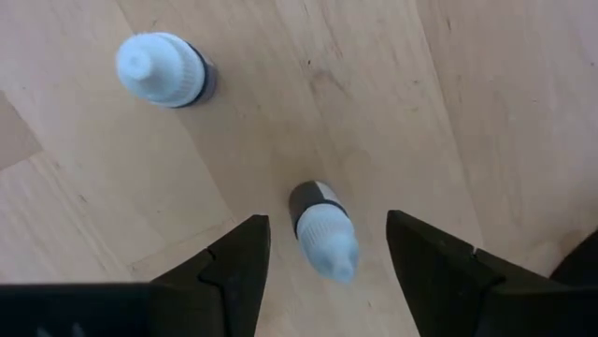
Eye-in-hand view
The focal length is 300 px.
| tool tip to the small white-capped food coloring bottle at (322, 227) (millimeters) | 26 |
